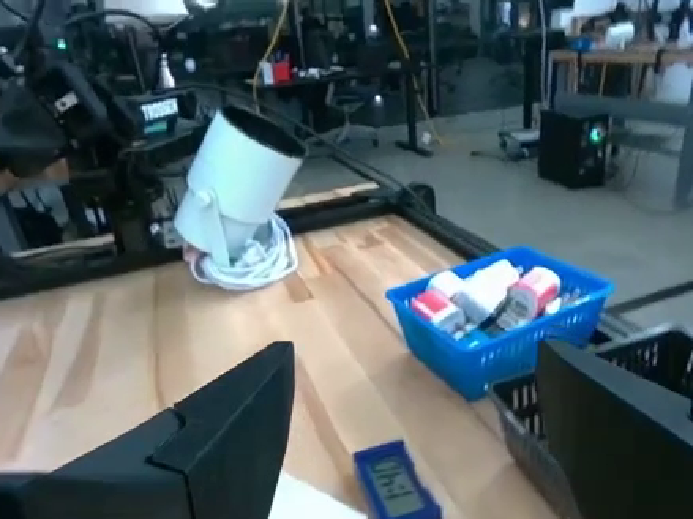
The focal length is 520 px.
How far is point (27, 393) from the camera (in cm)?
44.6
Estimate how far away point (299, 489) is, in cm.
30.4
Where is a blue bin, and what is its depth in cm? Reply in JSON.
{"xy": [469, 368], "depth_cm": 35.9}
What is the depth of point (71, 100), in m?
0.47
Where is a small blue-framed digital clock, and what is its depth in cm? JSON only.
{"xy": [406, 511], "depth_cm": 28.9}
